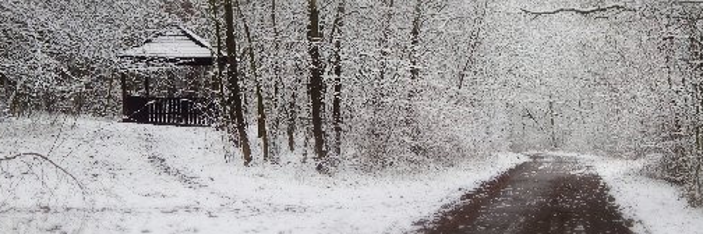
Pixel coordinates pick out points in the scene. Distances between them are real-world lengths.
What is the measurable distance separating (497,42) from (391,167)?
13.0 metres

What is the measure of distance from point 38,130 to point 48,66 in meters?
2.24

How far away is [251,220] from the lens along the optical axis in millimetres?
10573

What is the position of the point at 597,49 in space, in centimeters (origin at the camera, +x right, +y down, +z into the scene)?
(1460, -402, 3792)

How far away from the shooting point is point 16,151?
1376 centimetres

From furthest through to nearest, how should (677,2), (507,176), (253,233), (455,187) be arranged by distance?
(507,176)
(455,187)
(253,233)
(677,2)

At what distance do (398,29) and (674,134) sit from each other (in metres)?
8.61

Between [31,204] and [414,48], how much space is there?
11388 mm

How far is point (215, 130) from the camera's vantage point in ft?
70.0

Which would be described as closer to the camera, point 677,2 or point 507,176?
point 677,2

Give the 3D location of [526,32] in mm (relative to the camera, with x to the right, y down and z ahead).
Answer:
(9384, -4530, 34171)

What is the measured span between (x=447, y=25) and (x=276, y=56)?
8993mm

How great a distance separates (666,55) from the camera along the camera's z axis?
13.3 m

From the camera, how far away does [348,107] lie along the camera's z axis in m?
17.7

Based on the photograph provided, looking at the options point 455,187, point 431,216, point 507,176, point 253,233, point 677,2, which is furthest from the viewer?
point 507,176

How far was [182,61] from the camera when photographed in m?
25.4

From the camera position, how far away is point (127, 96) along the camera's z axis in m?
26.1

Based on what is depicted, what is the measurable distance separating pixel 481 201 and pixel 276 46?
24.2 feet

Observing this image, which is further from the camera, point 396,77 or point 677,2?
point 396,77

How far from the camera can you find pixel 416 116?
17.7m

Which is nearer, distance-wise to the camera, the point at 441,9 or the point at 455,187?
the point at 455,187

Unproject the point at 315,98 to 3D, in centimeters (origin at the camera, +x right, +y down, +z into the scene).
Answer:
(-92, -49, 1637)

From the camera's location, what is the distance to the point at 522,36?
32.9 m
